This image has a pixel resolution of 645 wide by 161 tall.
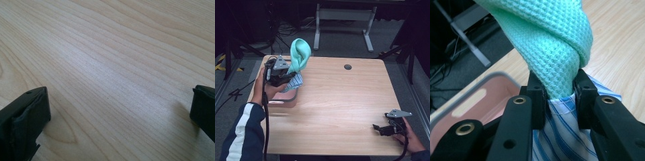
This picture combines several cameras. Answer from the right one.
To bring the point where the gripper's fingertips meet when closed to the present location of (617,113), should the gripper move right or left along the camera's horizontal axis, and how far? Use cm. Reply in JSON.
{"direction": "right", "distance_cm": 2.0}

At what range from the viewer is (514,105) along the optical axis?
0.07 metres

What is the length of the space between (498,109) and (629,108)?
0.29m

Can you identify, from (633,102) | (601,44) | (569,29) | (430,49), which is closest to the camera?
(569,29)

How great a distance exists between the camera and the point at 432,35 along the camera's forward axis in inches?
61.55

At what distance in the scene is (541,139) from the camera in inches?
3.63

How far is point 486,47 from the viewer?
172.4cm

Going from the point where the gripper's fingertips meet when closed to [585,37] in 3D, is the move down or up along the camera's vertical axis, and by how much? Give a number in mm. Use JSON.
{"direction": "up", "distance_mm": 32}

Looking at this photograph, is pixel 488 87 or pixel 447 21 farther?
pixel 447 21

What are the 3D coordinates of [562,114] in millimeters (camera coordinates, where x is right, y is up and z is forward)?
(15, -20, 86)

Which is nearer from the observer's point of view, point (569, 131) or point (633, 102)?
point (569, 131)

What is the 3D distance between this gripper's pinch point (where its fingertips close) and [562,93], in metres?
0.03

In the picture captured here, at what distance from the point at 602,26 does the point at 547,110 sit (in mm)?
428

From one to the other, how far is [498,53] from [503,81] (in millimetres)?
1355

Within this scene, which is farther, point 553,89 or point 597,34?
point 597,34

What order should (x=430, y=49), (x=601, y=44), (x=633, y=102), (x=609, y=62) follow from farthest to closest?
(x=430, y=49) > (x=601, y=44) > (x=609, y=62) > (x=633, y=102)

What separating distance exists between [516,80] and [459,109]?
5.92 inches

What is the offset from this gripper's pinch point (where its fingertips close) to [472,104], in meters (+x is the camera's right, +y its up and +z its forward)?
(-0.158, -0.045, 0.209)

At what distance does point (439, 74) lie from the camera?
5.433ft

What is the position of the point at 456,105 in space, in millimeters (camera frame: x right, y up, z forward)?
(-165, -52, 304)

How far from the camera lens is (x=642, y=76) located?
0.31 m

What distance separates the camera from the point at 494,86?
32.9 centimetres

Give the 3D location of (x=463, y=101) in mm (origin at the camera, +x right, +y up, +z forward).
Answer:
(-152, -42, 308)

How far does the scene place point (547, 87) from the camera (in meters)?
0.09

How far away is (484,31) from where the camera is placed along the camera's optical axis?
194.7cm

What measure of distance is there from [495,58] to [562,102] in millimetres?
1576

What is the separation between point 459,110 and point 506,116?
0.29 meters
